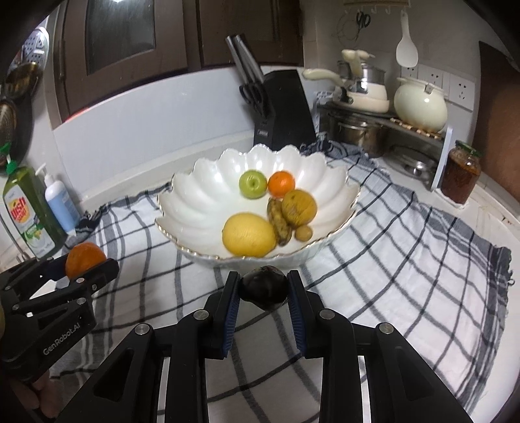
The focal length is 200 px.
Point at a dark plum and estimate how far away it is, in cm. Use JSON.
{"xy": [263, 288], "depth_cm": 10.8}
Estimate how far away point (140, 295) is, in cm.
21.6
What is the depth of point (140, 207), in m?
0.368
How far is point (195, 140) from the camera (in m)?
0.463
